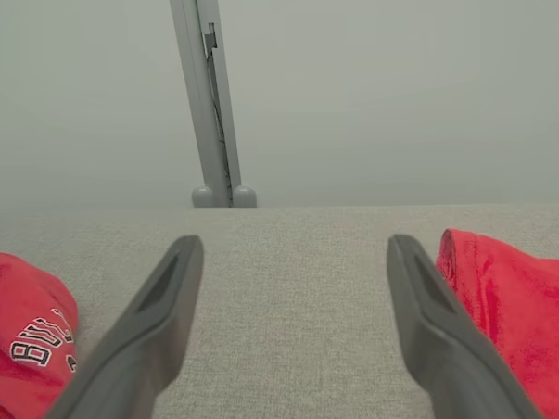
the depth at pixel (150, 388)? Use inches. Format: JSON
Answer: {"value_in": 2.9}
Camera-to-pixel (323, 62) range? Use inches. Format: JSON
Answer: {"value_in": 26.7}
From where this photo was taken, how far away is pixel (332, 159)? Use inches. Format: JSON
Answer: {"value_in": 29.7}
